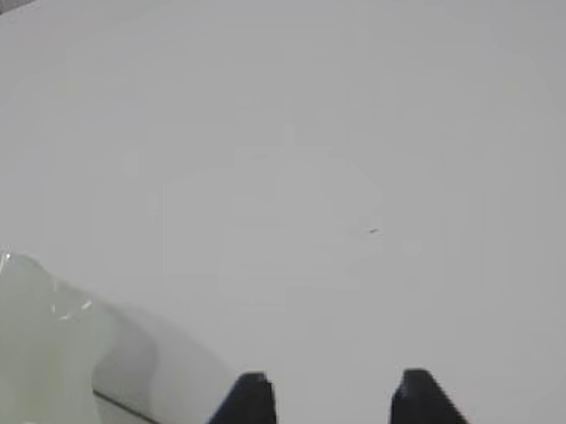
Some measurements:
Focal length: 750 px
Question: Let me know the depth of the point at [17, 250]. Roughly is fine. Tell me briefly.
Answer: Depth: 45 centimetres.

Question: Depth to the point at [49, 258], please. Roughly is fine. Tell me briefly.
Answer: Looks like 45 centimetres.

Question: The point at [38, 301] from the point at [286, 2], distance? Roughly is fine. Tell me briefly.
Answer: About 50 centimetres.

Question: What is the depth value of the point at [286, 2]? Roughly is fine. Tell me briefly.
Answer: Estimated at 76 centimetres.

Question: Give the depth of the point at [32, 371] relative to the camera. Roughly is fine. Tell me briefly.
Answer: About 34 centimetres.

